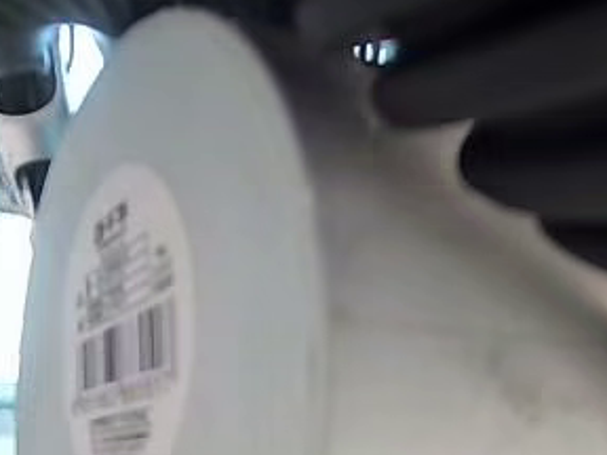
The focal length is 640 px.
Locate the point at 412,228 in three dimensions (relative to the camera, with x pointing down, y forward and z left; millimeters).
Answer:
(0, 63, -11)

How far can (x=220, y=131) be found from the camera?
0.224 feet

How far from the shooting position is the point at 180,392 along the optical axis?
2.73 inches

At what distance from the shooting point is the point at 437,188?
2.63 inches

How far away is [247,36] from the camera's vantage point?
0.07 m

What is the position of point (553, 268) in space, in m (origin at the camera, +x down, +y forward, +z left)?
(0.005, 0.071, -0.027)

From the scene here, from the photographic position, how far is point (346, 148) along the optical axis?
6.4 cm

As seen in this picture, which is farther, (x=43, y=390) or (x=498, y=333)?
(x=43, y=390)

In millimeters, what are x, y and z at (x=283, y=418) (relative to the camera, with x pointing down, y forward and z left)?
(18, 59, 2)

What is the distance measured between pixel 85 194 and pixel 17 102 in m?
0.04

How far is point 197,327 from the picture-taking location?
68 mm

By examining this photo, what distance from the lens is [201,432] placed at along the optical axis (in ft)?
0.22

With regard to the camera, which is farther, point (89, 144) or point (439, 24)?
point (89, 144)

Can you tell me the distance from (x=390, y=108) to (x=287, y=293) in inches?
0.80

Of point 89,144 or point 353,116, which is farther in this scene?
point 89,144

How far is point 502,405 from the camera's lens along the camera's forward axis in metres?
0.06

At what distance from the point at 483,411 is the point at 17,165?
0.371 feet

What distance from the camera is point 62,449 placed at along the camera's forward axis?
87 mm

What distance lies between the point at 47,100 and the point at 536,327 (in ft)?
0.33

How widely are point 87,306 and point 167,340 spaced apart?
0.02m
